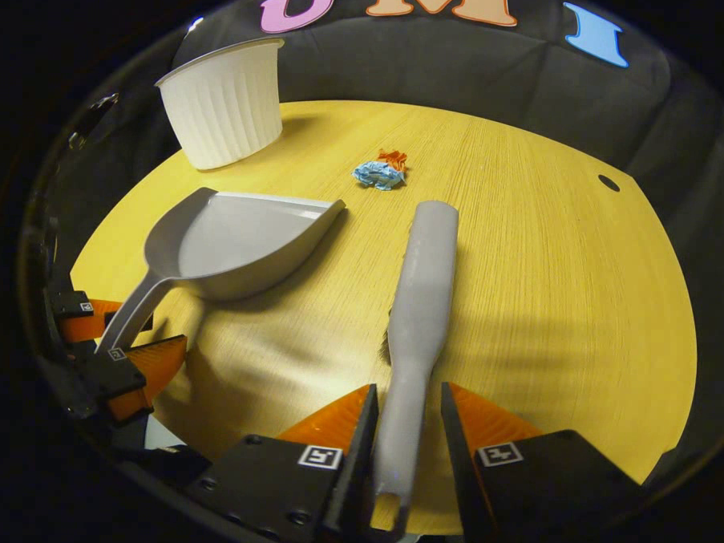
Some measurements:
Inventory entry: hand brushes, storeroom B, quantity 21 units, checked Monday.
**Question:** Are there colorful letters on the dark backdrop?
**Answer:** Yes, there are colorful letters on the dark backdrop.

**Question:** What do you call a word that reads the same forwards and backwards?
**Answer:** A palindrome

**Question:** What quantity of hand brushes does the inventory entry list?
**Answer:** 21 units

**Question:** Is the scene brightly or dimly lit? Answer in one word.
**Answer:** Brightly

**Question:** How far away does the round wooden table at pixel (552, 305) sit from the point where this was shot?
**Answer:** 174 millimetres

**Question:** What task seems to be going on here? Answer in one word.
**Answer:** Sweeping

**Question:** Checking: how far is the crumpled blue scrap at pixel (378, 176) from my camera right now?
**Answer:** 258 millimetres

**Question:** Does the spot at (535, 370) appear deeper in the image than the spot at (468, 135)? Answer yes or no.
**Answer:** no

